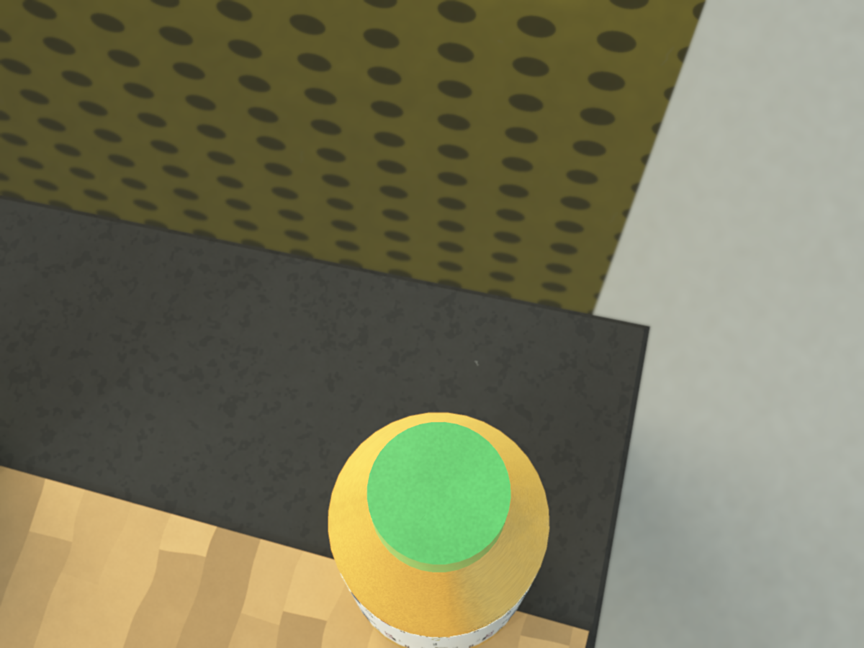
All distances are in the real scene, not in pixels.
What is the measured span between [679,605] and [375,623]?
0.900 m

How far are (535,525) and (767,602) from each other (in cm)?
95.5

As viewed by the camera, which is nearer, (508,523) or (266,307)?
(508,523)

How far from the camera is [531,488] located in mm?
300

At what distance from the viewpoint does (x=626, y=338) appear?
1.329ft

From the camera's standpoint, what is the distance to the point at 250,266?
1.355 feet

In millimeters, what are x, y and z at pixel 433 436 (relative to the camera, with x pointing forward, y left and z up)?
(274, 0, -24)

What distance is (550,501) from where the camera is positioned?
1.278 ft

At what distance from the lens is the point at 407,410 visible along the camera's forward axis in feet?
1.307

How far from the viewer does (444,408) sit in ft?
1.307

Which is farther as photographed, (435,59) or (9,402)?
(435,59)

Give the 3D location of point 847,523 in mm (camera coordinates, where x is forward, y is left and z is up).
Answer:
(1208, -386, -185)

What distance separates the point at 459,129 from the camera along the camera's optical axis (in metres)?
0.727

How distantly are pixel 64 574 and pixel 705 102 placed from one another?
1.079 meters

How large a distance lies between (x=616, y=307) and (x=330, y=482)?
909 millimetres

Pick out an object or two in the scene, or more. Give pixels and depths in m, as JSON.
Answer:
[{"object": "bottle", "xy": [438, 530], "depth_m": 0.268}]

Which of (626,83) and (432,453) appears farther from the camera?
(626,83)

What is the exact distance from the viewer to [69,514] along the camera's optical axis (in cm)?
38.7
